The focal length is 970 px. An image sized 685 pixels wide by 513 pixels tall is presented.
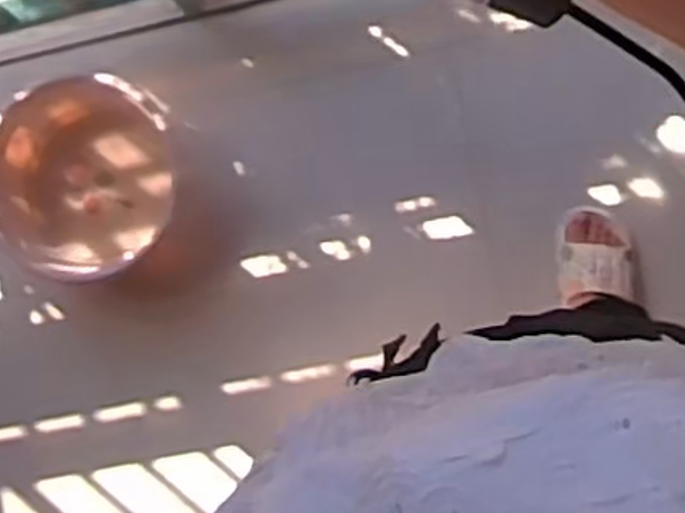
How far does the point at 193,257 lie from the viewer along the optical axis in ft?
4.675

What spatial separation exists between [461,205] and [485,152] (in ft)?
0.274

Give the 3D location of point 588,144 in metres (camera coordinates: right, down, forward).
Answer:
(0.341, -0.156, 1.354)

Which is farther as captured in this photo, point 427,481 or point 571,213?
point 571,213

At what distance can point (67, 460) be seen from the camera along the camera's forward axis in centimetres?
149.4

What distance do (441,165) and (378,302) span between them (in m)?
0.221

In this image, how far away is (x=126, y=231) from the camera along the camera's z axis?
4.655ft

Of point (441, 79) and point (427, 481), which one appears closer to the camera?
point (427, 481)

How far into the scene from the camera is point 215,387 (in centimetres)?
147.6

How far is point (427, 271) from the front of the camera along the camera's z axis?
1410 mm

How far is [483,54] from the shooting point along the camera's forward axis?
54.05 inches

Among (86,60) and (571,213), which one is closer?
(571,213)

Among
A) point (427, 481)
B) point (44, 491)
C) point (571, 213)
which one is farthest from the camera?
point (44, 491)

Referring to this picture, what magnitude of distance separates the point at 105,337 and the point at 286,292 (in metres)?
0.294

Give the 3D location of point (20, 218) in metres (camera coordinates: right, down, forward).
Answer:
(-0.481, -0.057, 1.420)

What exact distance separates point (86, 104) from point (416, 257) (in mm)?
547

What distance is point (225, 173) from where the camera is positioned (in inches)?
56.58

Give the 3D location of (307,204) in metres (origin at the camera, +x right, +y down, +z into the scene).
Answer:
(-0.052, -0.078, 1.439)

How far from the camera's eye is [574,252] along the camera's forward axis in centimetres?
133.8

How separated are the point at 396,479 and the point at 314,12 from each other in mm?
1207

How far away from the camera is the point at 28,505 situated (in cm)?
149.6

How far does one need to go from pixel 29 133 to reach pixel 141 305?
0.307 m

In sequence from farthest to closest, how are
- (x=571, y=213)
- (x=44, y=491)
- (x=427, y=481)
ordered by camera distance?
1. (x=44, y=491)
2. (x=571, y=213)
3. (x=427, y=481)
